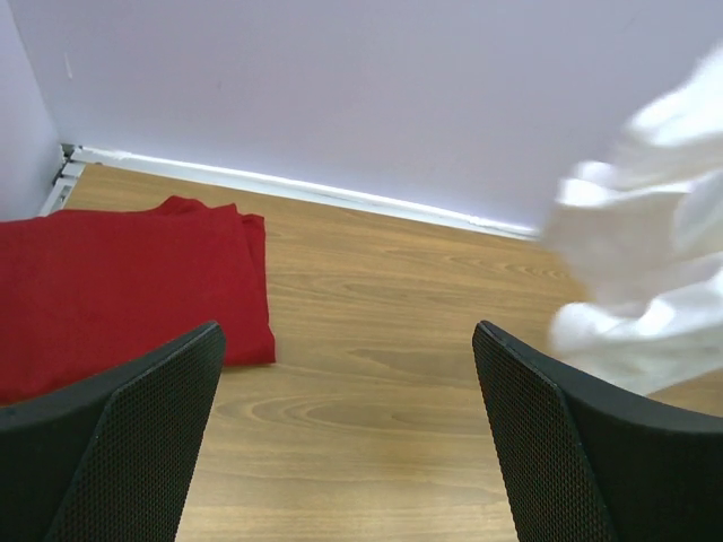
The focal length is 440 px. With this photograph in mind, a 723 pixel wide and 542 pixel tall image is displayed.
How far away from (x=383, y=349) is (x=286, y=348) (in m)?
0.12

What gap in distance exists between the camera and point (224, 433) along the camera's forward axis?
17.11 inches

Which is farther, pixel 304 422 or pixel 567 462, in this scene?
pixel 304 422

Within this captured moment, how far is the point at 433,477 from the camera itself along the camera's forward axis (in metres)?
0.46

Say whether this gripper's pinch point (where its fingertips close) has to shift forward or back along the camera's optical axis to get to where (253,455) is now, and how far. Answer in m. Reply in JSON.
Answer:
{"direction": "forward", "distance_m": 0.281}

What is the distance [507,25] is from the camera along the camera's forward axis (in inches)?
19.04

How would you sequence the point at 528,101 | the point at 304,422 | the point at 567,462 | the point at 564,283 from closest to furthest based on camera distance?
1. the point at 567,462
2. the point at 304,422
3. the point at 528,101
4. the point at 564,283

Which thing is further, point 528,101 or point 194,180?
point 194,180

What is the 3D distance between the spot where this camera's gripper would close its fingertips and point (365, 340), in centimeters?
39.2

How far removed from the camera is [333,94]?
550 millimetres

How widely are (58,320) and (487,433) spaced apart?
47.2 cm

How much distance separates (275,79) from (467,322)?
0.39 m

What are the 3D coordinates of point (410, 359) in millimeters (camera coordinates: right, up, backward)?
(56, -101, -538)

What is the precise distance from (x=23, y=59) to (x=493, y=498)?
721mm

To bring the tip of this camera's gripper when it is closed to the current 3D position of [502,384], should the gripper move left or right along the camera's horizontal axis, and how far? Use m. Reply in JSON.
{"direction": "right", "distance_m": 0.044}

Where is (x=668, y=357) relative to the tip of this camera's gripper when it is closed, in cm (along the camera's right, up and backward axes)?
(19.8, -3.2, -12.7)

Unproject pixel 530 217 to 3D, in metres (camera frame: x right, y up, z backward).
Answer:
(0.274, 0.097, -0.727)

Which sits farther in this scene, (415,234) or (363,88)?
(415,234)

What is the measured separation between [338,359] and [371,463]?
0.389ft

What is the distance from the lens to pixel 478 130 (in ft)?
1.95

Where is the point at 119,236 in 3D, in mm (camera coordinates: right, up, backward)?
(-281, 46, -503)

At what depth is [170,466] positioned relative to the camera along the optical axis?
0.11 meters

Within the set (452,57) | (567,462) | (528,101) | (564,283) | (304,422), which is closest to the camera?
(567,462)

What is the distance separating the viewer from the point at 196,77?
532 mm

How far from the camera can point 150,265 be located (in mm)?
493

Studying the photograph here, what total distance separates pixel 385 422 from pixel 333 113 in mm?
387

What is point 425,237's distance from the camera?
665 mm
